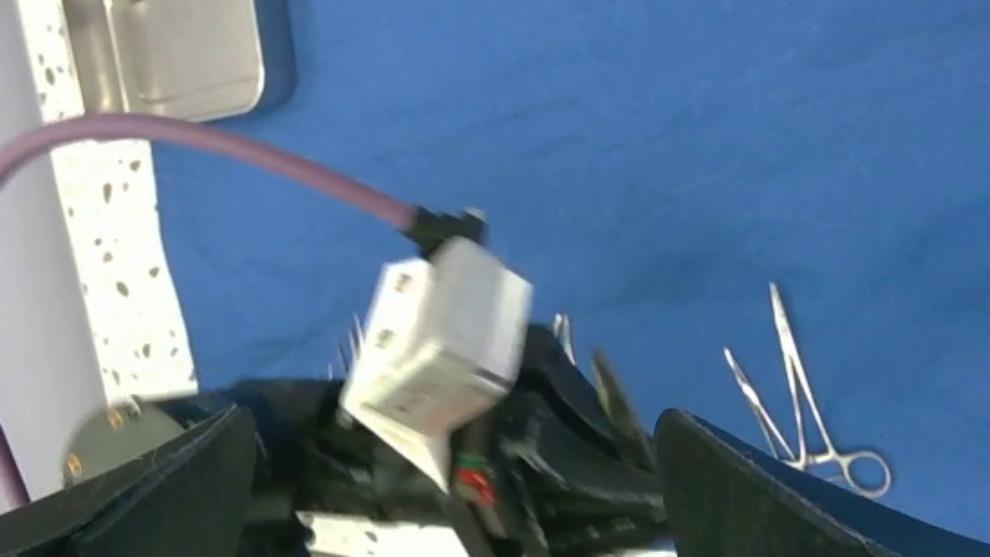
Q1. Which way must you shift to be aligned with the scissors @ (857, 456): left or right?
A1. Hmm, right.

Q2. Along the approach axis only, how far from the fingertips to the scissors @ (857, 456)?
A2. 138 millimeters in the pointing direction.

